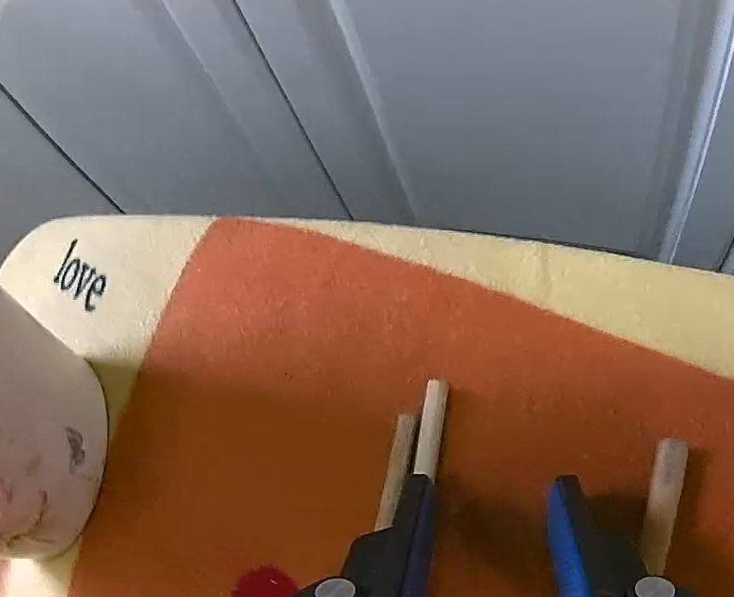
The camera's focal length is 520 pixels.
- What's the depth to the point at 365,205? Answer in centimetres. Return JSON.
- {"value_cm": 62.1}
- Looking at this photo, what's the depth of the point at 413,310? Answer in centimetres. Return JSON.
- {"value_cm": 16.0}
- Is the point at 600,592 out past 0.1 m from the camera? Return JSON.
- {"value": false}
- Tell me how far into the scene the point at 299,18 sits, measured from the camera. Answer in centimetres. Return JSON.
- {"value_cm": 38.7}
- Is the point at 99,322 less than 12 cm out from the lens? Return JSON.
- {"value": false}
